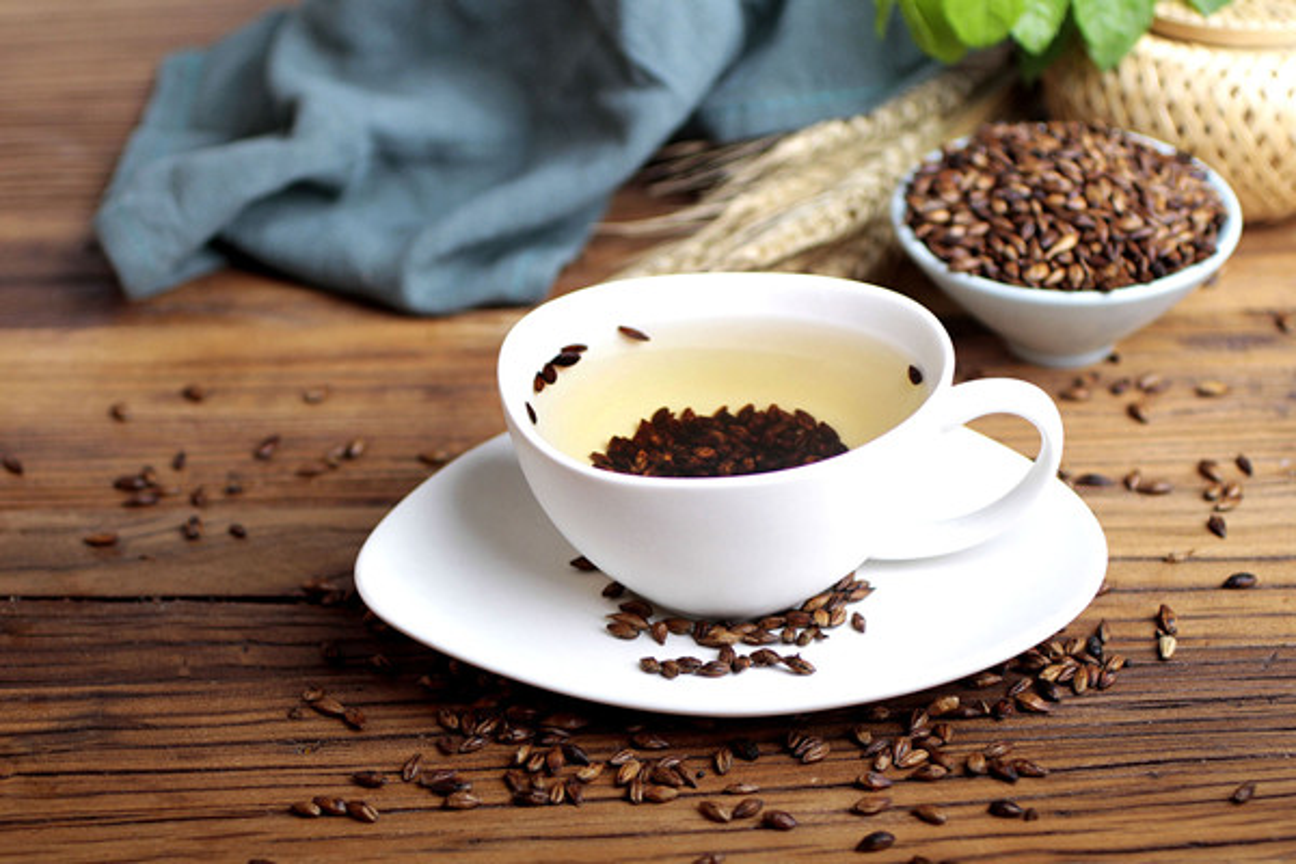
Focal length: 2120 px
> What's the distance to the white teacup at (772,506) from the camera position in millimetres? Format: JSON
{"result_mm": 427}
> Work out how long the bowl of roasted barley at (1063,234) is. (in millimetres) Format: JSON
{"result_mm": 90}
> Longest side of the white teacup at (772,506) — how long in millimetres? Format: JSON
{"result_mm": 116}
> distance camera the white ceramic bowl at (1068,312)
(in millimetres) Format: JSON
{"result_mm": 542}
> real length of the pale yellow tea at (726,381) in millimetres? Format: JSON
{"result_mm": 87}
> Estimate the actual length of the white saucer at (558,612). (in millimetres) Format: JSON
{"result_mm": 157}
